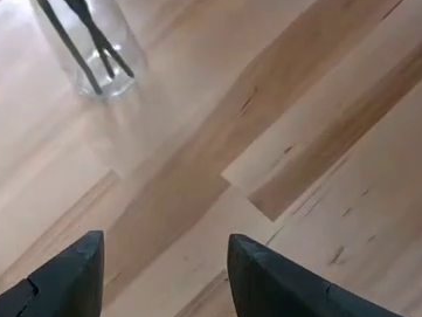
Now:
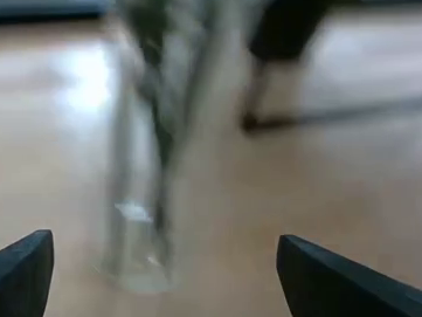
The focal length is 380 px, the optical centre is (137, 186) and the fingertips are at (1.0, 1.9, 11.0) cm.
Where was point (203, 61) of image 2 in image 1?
out of view
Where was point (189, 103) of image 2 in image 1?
out of view
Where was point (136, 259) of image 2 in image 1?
[107, 76]
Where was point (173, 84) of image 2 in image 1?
out of view
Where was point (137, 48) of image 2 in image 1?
out of view
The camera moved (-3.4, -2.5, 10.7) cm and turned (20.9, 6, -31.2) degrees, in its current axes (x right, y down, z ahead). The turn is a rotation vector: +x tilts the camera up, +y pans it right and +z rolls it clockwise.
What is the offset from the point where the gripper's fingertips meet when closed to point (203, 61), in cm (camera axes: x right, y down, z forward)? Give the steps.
In image 1: out of view, so can't triangulate
Depth by eye ~ 11.6 cm
Right of the camera = (x - centre x) * depth / focal length = (203 - 137) * 11.6 / 380 = 2.0 cm
Down from the camera = (y - centre y) * depth / focal length = (61 - 186) * 11.6 / 380 = -3.8 cm
From the fingertips = (right, down, depth) - fingertips = (2.0, -3.8, 11.6) - (1.0, 1.9, 11.0) = (1.0, -5.7, 0.6) cm
Would the fingertips close on that exact spot? no
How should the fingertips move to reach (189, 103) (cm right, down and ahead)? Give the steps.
In image 1: out of view, so can't triangulate
Depth by eye ~ 12.7 cm
Right of the camera = (x - centre x) * depth / focal length = (189 - 137) * 12.7 / 380 = 1.7 cm
Down from the camera = (y - centre y) * depth / focal length = (103 - 186) * 12.7 / 380 = -2.8 cm
From the fingertips = (right, down, depth) - fingertips = (1.7, -2.8, 12.7) - (1.0, 1.9, 11.0) = (0.7, -4.7, 1.7) cm
Would the fingertips close on that exact spot? no
